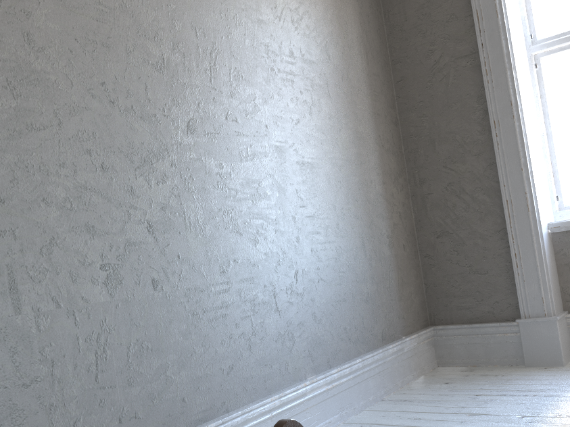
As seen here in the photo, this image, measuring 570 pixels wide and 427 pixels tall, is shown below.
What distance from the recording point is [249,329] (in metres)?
2.71

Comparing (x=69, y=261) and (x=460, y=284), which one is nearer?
(x=69, y=261)

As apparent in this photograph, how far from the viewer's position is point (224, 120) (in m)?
2.81

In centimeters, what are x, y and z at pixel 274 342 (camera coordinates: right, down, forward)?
(-5, 62, 284)

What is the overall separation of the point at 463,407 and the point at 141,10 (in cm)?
248

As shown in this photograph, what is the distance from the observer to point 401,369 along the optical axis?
3.78m

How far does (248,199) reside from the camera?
2.86 meters

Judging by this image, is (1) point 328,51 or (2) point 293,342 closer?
(2) point 293,342

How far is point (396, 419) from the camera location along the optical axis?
10.0 feet

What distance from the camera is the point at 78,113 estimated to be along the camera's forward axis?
7.14 ft

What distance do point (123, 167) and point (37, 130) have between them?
1.16 ft

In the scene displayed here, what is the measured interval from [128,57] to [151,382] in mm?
1269

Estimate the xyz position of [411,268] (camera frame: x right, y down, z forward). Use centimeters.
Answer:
(89, 39, 416)

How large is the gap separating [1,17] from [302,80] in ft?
5.74

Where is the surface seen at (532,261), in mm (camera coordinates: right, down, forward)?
(1590, 306, 3802)

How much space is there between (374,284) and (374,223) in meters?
0.40

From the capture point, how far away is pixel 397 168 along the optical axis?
4241 millimetres

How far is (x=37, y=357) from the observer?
1.90m

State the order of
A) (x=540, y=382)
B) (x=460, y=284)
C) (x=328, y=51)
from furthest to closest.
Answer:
(x=460, y=284) → (x=328, y=51) → (x=540, y=382)

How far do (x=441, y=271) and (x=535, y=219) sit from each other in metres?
0.74

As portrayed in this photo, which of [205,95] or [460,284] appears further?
[460,284]

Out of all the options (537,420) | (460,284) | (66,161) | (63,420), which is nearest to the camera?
(63,420)

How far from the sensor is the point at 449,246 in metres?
4.16
